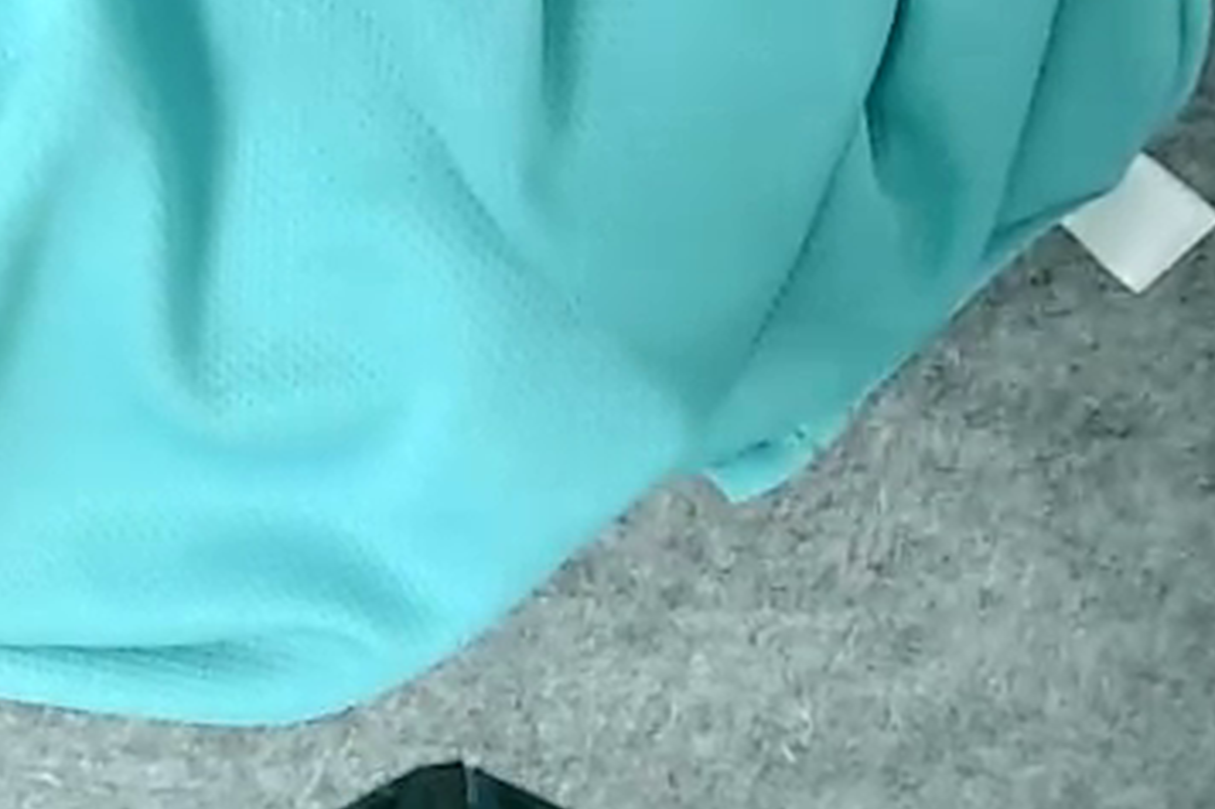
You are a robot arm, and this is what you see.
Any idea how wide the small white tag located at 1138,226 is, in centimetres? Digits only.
1.3

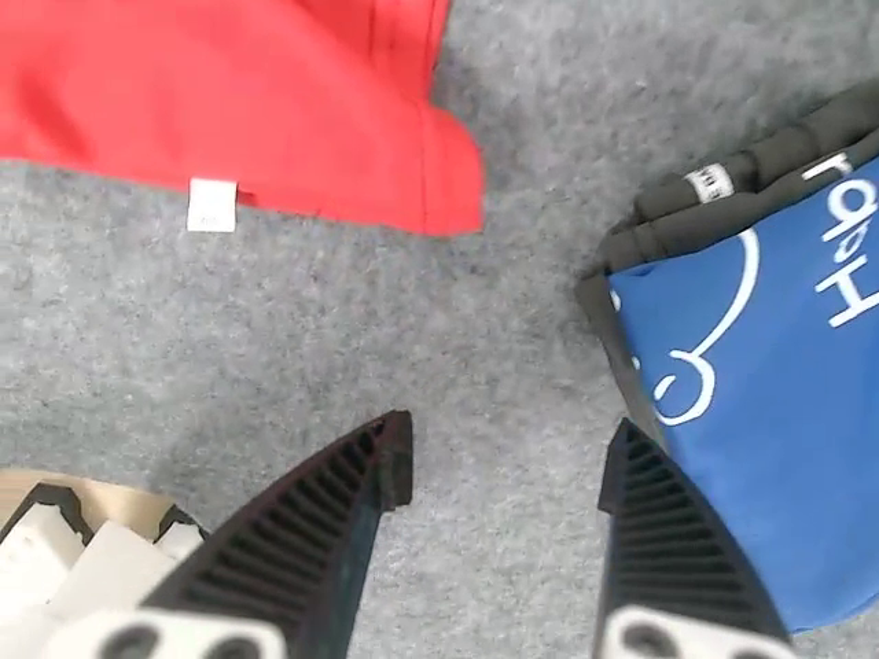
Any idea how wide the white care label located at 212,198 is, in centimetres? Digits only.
1.5

